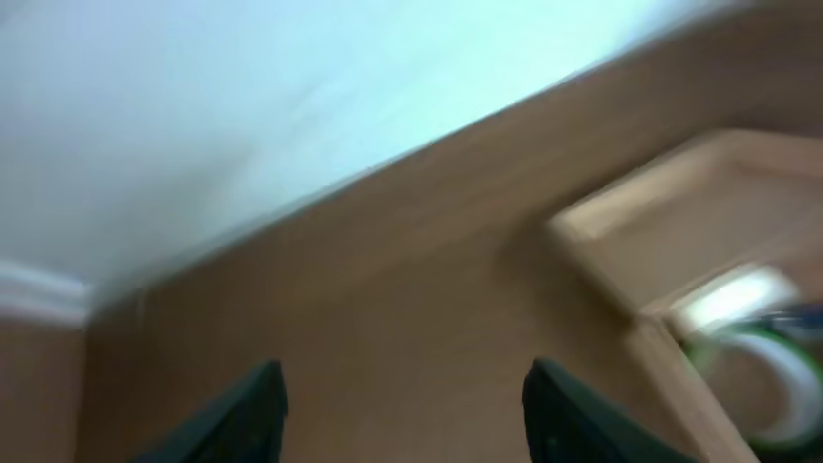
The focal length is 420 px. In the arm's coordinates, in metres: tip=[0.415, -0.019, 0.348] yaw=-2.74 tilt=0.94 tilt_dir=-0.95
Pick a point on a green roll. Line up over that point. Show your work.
Green roll: at (772, 374)
Where the gripper would land: (517, 422)
Gap right in the picture ≈ 0.203 m
Gap up in the picture ≈ 0.033 m
Picture right, in the arm's axes = (cos(yaw), sin(yaw)) = (cos(-2.74), sin(-2.74)) = (-0.920, -0.391)
Picture up, in the arm's axes = (-sin(yaw), cos(yaw)) = (0.391, -0.920)
Move = gap right × picture right + gap up × picture up = 0.203 × (-0.920, -0.391) + 0.033 × (0.391, -0.920) = (-0.174, -0.110) m
Target = tip + move = (0.415, -0.019) + (-0.174, -0.110) = (0.241, -0.129) m
Length of the move = √((-0.174)² + (-0.110)²) = 0.206 m
Lined up already (within 0.02 m)? 0.206 ≥ 0.02, so no
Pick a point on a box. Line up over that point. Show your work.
Box: at (605, 219)
Where the gripper would land: (517, 422)
Gap right in the picture ≈ 0.115 m
Gap up in the picture ≈ 0.205 m
Picture right, in the arm's axes = (cos(yaw), sin(yaw)) = (cos(-2.74), sin(-2.74)) = (-0.920, -0.391)
Picture up, in the arm's axes = (-sin(yaw), cos(yaw)) = (0.391, -0.920)
Move = gap right × picture right + gap up × picture up = 0.115 × (-0.920, -0.391) + 0.205 × (0.391, -0.920) = (-0.026, -0.234) m
Target = tip + move = (0.415, -0.019) + (-0.026, -0.234) = (0.389, -0.253) m
Length of the move = √((-0.026)² + (-0.234)²) = 0.235 m
Lined up already (within 0.02 m)? 0.235 ≥ 0.02, so no
